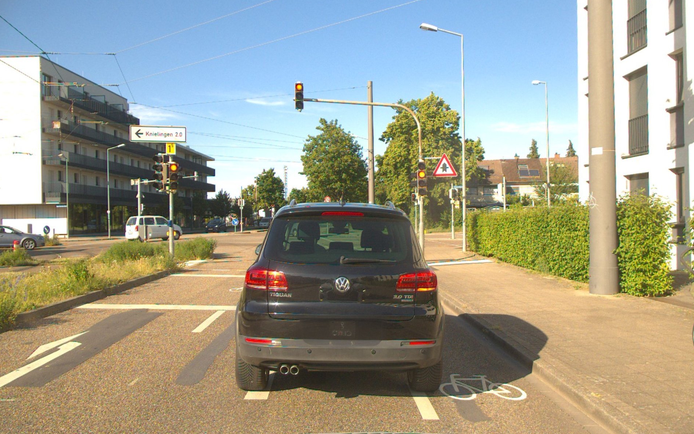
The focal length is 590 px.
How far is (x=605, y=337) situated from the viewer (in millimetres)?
6969

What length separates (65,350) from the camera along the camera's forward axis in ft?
22.1

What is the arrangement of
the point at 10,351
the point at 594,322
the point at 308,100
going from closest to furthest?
the point at 10,351 < the point at 594,322 < the point at 308,100

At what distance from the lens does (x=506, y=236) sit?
17856 mm

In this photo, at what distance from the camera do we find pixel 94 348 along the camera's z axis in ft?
22.5

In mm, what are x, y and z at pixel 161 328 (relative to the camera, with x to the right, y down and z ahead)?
(-2574, 1473, 8220)

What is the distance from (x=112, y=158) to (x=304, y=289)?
72521 mm

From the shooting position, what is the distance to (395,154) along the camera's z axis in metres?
48.9

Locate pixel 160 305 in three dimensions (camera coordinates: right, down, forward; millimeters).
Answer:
(-3247, 1463, 10290)

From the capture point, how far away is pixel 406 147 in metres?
49.6

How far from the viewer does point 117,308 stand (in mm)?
9780

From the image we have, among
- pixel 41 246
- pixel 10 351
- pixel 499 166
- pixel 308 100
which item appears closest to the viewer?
pixel 10 351

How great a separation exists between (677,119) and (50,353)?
15016 millimetres

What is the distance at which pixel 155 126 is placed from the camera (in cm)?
1919

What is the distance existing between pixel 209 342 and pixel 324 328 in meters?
3.02

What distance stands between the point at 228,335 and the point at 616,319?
5.28 metres

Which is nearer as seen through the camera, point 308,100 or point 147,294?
point 147,294

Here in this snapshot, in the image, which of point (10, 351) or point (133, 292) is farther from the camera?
point (133, 292)

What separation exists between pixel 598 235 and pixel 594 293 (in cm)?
102

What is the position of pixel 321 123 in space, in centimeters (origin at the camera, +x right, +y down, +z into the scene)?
(-298, -1044, 6931)

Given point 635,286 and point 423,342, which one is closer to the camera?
point 423,342

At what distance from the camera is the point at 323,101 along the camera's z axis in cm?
1959

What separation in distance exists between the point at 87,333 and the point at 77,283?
12.5ft
